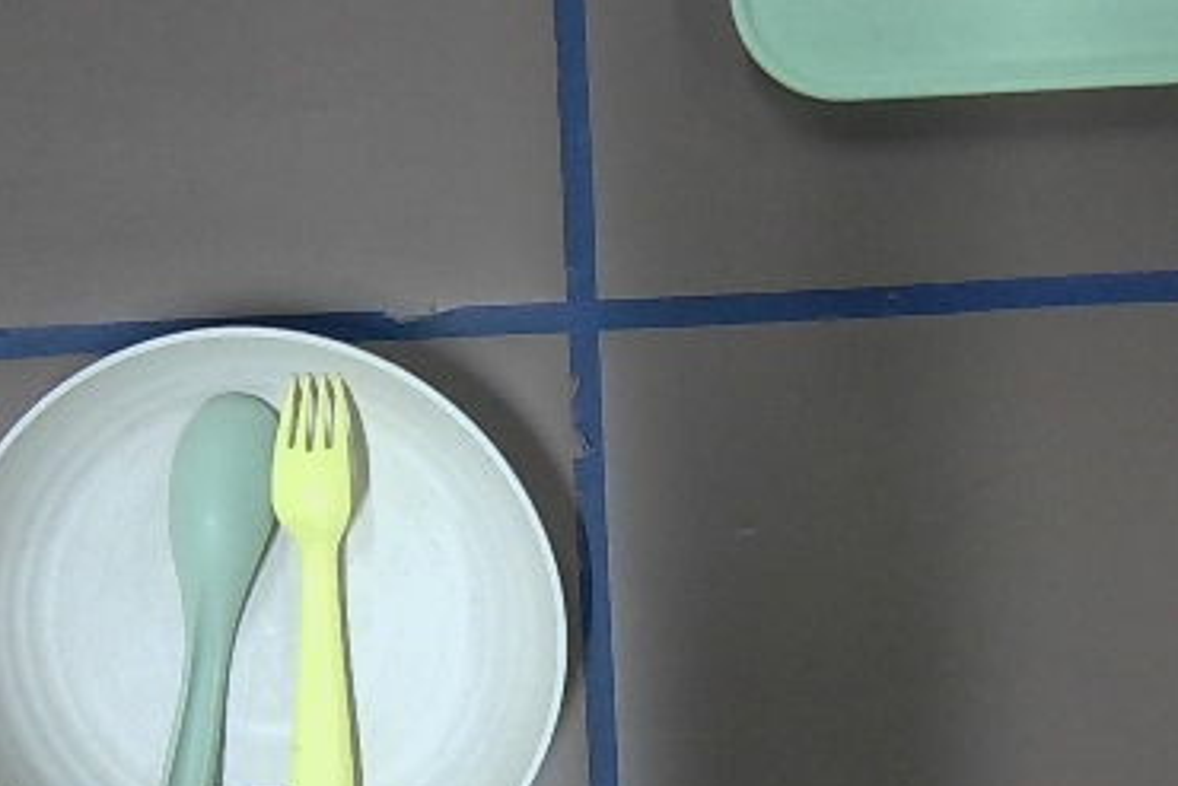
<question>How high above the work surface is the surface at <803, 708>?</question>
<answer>0.0 cm.</answer>
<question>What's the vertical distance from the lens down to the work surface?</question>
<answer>48.1 cm.</answer>
